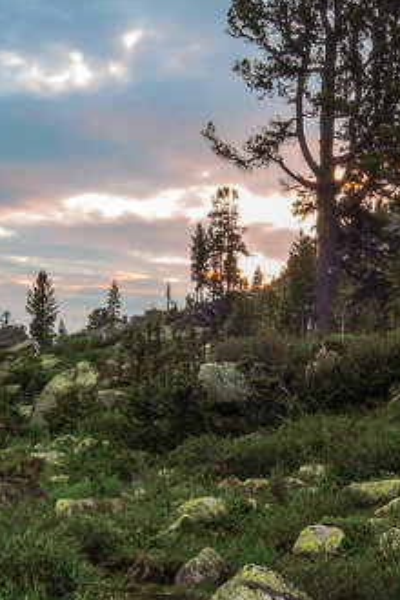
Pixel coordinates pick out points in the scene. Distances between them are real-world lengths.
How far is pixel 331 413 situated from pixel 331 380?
1300 millimetres

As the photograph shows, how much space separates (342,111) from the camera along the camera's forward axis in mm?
26873

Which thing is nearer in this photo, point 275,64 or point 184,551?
point 184,551

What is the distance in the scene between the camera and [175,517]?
1295cm

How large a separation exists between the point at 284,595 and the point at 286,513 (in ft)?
11.4

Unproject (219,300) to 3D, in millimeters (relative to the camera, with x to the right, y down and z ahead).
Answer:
(1469, 225, 55546)

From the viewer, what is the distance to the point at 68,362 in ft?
107

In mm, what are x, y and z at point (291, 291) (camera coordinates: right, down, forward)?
(6591, -470, 54418)

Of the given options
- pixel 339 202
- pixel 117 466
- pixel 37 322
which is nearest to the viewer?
pixel 117 466

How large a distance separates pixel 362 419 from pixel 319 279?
396 inches

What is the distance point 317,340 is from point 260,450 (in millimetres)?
7284

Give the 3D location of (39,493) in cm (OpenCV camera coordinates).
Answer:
(-316, 384, 1501)

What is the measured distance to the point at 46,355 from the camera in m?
35.3

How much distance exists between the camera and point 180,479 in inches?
623

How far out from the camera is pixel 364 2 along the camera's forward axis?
2821 cm

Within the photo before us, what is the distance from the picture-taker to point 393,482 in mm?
12788

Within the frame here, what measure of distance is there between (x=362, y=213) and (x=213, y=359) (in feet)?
30.6

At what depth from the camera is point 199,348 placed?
2387 cm

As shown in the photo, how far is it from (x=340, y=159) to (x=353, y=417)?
40.2 feet

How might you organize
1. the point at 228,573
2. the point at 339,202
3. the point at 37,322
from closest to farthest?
the point at 228,573
the point at 339,202
the point at 37,322

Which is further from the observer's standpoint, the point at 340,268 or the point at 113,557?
the point at 340,268

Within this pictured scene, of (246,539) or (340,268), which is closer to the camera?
(246,539)

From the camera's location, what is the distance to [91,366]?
2898 centimetres
